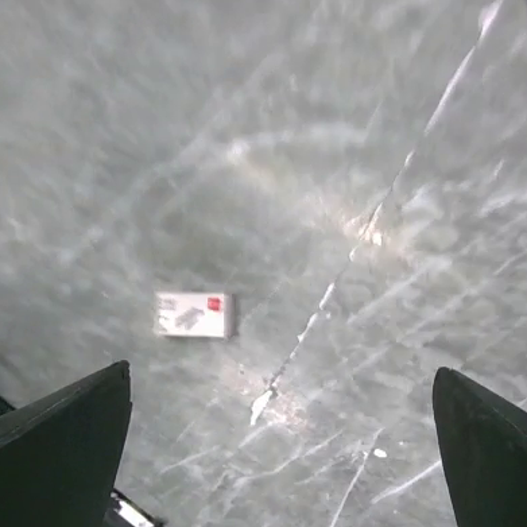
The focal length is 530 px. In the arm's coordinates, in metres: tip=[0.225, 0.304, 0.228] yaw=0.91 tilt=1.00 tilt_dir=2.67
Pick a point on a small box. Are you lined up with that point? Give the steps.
Small box: pixel (185, 314)
Where the gripper would land if lowered vertically: (381, 369)
Offset right in the picture: about -0.134 m
Offset up in the picture: about 0.037 m
Picture right, in the arm's axes = (cos(yaw), sin(yaw)) = (cos(0.91), sin(0.91)) = (0.614, 0.790)
Picture up, in the arm's axes = (-sin(yaw), cos(yaw)) = (-0.790, 0.614)
Move = offset right * picture right + offset up * picture up = -0.134 * (0.614, 0.790) + 0.037 * (-0.790, 0.614) = (-0.112, -0.083) m
New position = tip + move = (0.225, 0.304) + (-0.112, -0.083) = (0.113, 0.221) m
Length of the move = sqrt((-0.112)^2 + (-0.083)^2) = 0.139 m
Lined up (within 0.02 m)? 0.139 >= 0.02, so no
